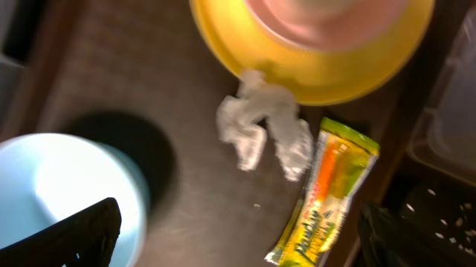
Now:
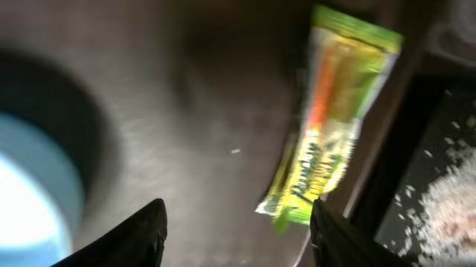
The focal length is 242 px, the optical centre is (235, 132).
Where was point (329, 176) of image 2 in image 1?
[324, 239]
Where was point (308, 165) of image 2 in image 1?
[310, 228]
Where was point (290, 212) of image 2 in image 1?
[292, 266]
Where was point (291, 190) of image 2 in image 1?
[295, 247]
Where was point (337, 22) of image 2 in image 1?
[339, 129]
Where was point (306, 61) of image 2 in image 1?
[315, 151]
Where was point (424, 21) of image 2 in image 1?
[405, 137]
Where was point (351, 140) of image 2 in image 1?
[342, 212]
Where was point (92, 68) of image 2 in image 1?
[177, 132]
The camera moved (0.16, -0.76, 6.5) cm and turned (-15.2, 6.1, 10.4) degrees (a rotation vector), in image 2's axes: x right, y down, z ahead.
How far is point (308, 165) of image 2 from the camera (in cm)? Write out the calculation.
Match in image 1: (310, 228)
Lens distortion: small
With the camera's turn undone = (310, 228) rotated by (15.2, -6.1, -10.4) degrees = (288, 147)
Disparity in x = 288 - 308 = -20 px
Pixels from centre = 288 - 235 = 53 px
Depth = (focal length × move right - pixels from centre × move ahead) / disparity = (242 × 0.16 - 53 × 6.5) / (-20) = (38.72 - 344.5) / (-20) = -305.78 / (-20) = 15.3 cm
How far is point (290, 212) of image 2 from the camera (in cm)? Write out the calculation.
Match in image 1: (292, 266)
Lens distortion: small
With the camera's turn undone = (292, 266) rotated by (15.2, -6.1, -10.4) degrees = (276, 181)
Disparity in y = 181 - 212 = -31 px
Pixels from centre = 181 - 132 = 49 px
Depth = (focal length × move down - pixels from centre × move ahead) / disparity = (242 × (-0.76) - 49 × 6.5) / (-31) = (-183.92 - 318.5) / (-31) = -502.42 / (-31) = 16.2 cm
